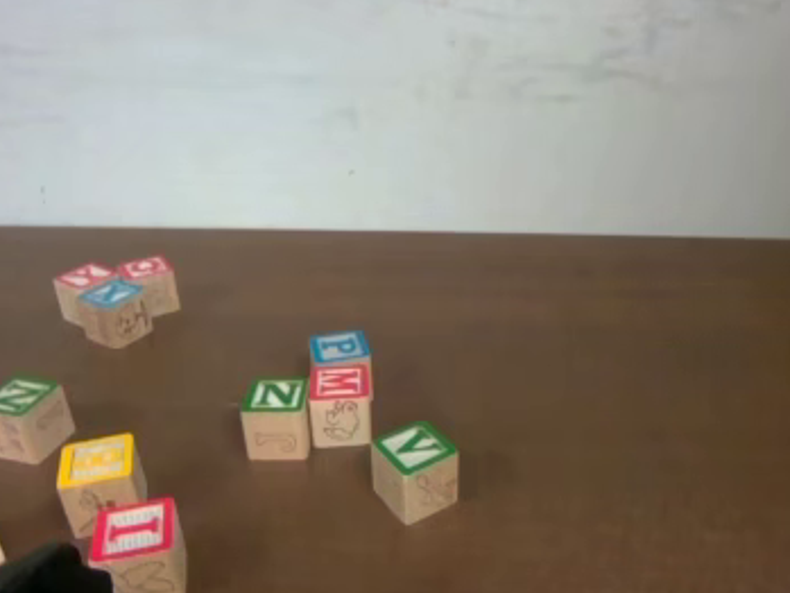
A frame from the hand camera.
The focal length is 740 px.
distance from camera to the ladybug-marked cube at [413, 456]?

13.0 inches

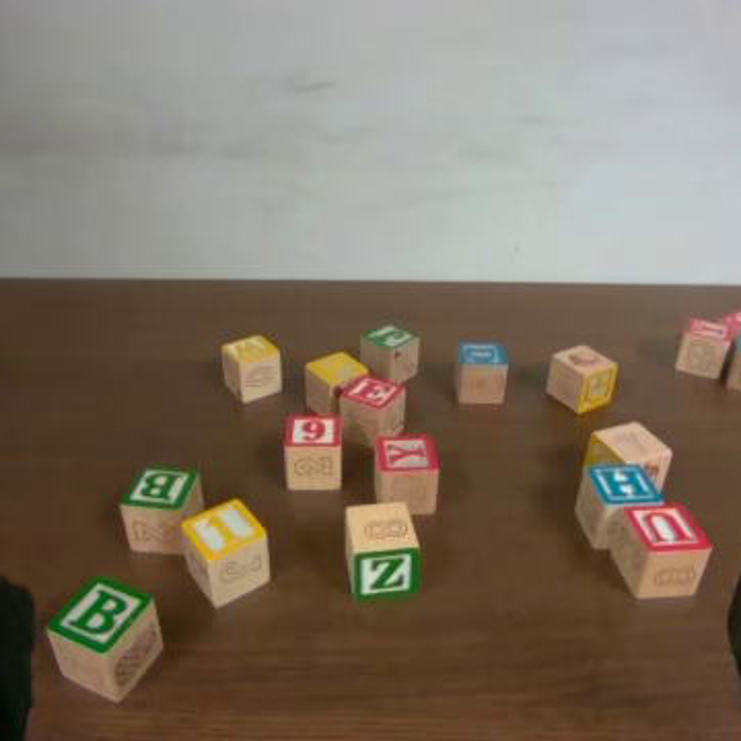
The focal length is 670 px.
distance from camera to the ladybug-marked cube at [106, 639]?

9.9 inches

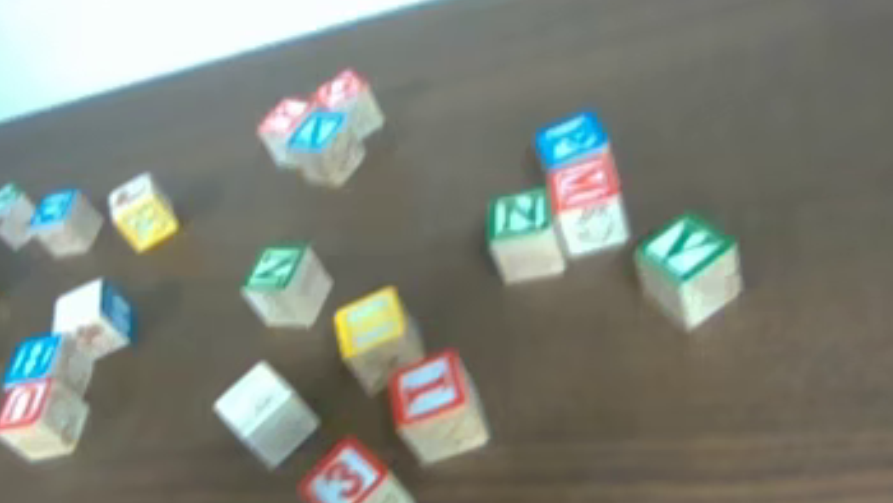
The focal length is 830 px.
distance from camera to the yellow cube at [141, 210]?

20.6 inches

